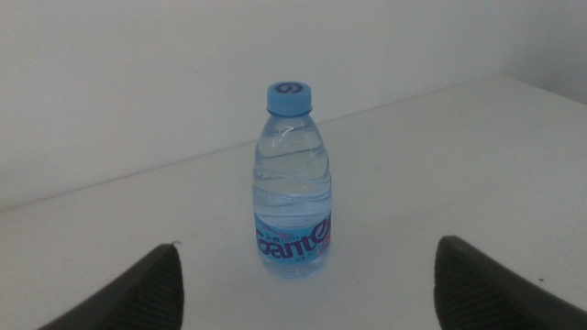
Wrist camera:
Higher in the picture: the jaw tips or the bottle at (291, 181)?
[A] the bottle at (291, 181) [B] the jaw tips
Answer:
[A]
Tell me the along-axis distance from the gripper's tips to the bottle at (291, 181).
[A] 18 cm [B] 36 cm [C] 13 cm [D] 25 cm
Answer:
[A]
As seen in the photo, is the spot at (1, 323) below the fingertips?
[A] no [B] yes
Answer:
[B]
